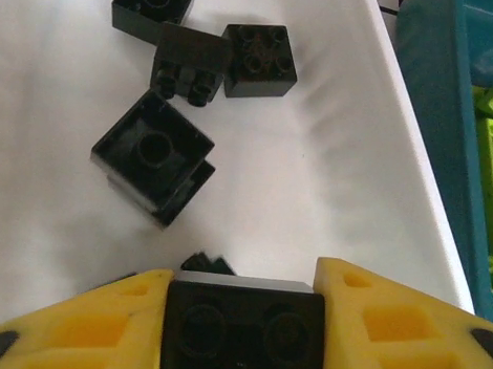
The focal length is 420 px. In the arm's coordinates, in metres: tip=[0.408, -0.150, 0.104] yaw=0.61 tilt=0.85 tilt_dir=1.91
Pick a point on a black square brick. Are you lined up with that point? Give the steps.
Black square brick: pixel (242, 327)
Spot straight below the gripper: (232, 286)
Offset right in the image ≈ -0.004 m
Offset up in the image ≈ -0.007 m
Image right, in the arm's axes = (cos(yaw), sin(yaw)) = (cos(0.61), sin(0.61)) = (0.820, 0.573)
Image up, in the arm's axes = (-sin(yaw), cos(yaw)) = (-0.573, 0.820)
Move = offset right × image right + offset up × image up = -0.004 × (0.820, 0.573) + (-0.007) × (-0.573, 0.820) = (0.001, -0.008) m
Target = tip + move = (0.408, -0.150) + (0.001, -0.008) = (0.409, -0.158) m
Length of the move = √(0.001² + (-0.008)²) = 0.008 m
Lined up (within 0.02 m)? 0.008 < 0.02, so yes
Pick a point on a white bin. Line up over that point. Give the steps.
White bin: pixel (313, 175)
Spot straight below the gripper: (232, 286)
Offset right in the image ≈ 0.068 m
Offset up in the image ≈ 0.052 m
Image right, in the arm's axes = (cos(yaw), sin(yaw)) = (cos(0.61), sin(0.61)) = (0.820, 0.573)
Image up, in the arm's axes = (-sin(yaw), cos(yaw)) = (-0.573, 0.820)
Move = offset right × image right + offset up × image up = 0.068 × (0.820, 0.573) + 0.052 × (-0.573, 0.820) = (0.026, 0.082) m
Target = tip + move = (0.408, -0.150) + (0.026, 0.082) = (0.434, -0.068) m
Length of the move = √(0.026² + 0.082²) = 0.086 m
Already lined up (within 0.02 m)? 0.086 ≥ 0.02, so no
